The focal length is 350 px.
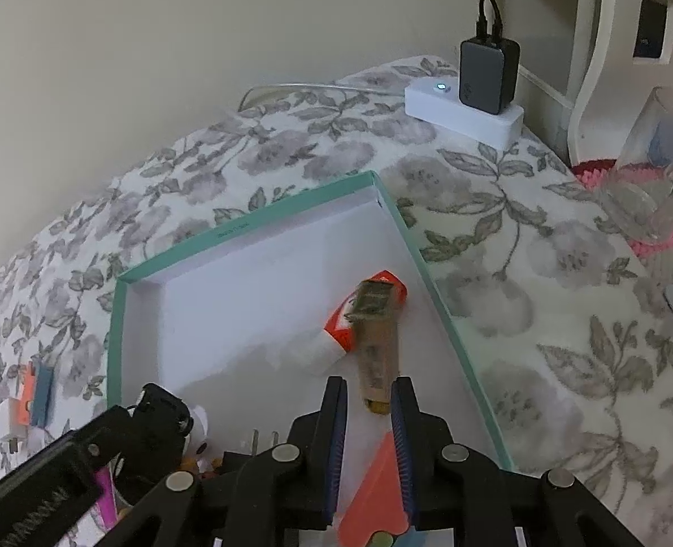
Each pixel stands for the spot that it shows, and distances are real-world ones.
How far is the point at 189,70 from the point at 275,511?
49.4 centimetres

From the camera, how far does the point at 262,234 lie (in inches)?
10.62

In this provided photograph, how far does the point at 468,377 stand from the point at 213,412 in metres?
0.160

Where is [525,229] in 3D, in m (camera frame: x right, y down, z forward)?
(0.140, -0.035, 0.230)

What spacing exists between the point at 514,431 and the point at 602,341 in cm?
8.5

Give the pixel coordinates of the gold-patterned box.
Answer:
(378, 344)

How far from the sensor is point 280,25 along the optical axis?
0.370 metres

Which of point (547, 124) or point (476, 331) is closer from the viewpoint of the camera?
point (476, 331)

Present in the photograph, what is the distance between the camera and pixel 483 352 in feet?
0.624

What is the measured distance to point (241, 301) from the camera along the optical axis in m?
0.247

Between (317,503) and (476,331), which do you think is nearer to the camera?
(317,503)

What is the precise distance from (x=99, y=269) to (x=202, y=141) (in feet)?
0.658

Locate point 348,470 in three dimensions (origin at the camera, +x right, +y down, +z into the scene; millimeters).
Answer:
(5, 108, 170)

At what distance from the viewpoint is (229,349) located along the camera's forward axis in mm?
229

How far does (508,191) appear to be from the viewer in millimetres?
253

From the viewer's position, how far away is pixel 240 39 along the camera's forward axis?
371 millimetres

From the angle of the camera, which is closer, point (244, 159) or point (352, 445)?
point (352, 445)

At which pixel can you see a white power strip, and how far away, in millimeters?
[463,115], 286 millimeters

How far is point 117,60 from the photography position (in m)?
0.333
